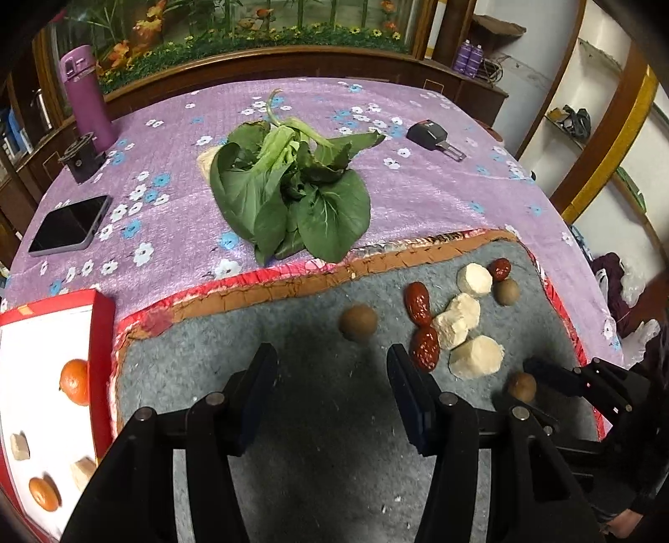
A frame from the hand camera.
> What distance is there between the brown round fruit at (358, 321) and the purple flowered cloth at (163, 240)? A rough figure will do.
0.18 m
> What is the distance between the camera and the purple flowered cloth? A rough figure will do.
0.19 m
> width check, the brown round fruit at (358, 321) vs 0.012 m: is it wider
Yes
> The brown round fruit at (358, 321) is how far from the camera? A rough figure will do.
0.15 m
